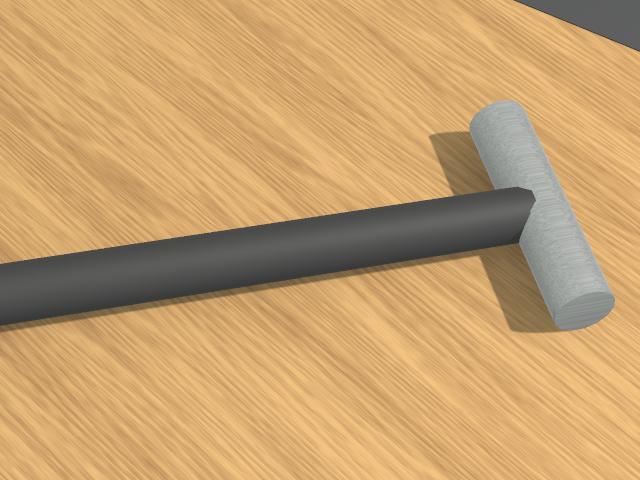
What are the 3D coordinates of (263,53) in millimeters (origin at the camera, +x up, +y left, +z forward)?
(89, 27, 732)

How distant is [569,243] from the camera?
0.641 meters

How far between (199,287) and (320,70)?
15.3cm

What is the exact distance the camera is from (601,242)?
2.226ft

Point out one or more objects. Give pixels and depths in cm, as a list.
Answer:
- hammer (345, 243): 63.4 cm

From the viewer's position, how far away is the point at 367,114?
0.713m

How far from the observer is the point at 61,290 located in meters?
0.606

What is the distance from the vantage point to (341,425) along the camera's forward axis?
60.5 cm

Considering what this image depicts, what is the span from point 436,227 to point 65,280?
0.513 ft

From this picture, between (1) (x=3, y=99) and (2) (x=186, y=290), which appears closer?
(2) (x=186, y=290)

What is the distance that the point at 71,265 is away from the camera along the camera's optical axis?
1.999 feet

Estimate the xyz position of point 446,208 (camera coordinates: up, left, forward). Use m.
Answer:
(0.013, -0.054, 0.648)

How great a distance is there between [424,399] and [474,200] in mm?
92

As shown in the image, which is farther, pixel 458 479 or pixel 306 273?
pixel 306 273

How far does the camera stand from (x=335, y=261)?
63.6cm

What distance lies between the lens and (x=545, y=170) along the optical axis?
26.28 inches

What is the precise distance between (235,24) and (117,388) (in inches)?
8.53

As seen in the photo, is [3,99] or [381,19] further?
[381,19]
